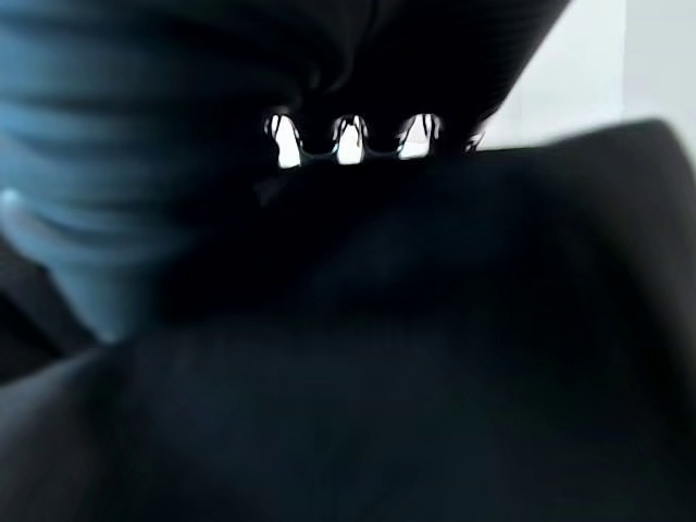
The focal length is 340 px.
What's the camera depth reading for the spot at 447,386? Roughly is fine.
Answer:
6 centimeters
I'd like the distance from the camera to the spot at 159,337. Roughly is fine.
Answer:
7 centimeters
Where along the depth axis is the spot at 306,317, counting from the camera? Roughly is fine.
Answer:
7 centimeters
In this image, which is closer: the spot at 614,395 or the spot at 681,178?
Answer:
the spot at 614,395
